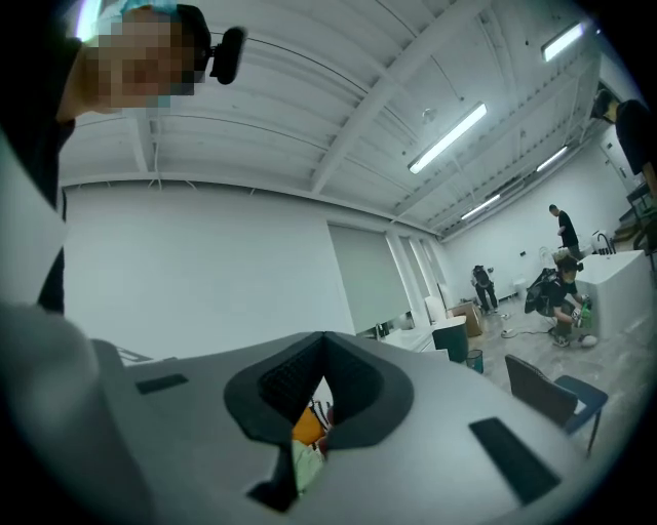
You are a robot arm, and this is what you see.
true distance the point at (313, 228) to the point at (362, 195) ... 0.99 metres.
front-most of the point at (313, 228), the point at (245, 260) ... The point at (245, 260).
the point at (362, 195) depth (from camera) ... 2.24 metres.
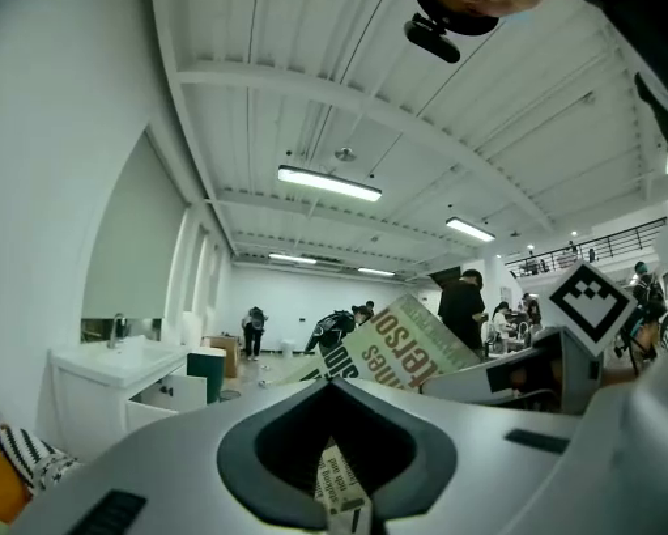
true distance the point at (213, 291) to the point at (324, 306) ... 2.66 metres.
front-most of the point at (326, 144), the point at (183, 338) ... The point at (326, 144).
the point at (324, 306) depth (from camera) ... 4.88 metres.
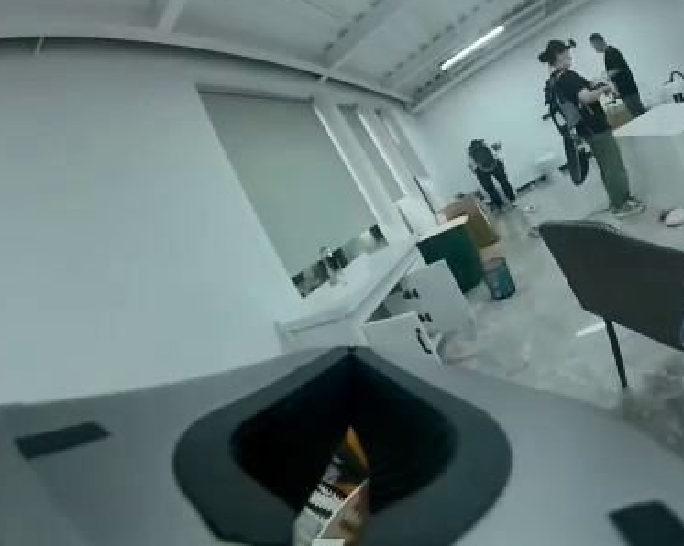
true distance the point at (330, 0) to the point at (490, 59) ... 3.31 metres.
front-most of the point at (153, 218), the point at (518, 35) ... The point at (153, 218).
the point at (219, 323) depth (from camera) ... 1.32 metres.
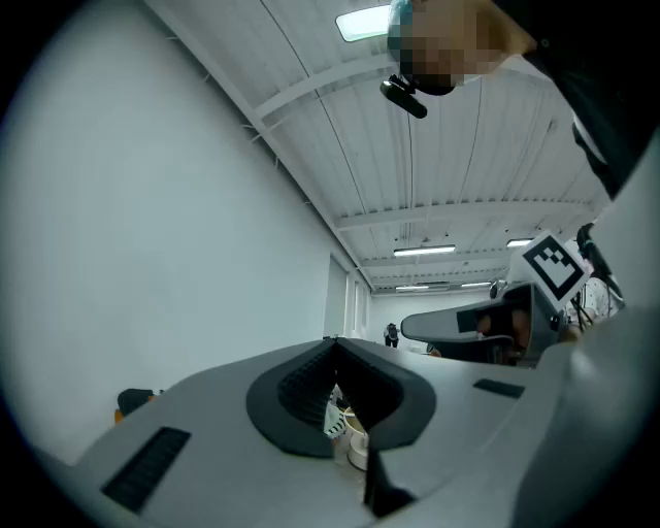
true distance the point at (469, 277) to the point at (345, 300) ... 4.26 metres.
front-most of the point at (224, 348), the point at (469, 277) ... The point at (224, 348).
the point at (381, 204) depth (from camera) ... 2.24 metres.
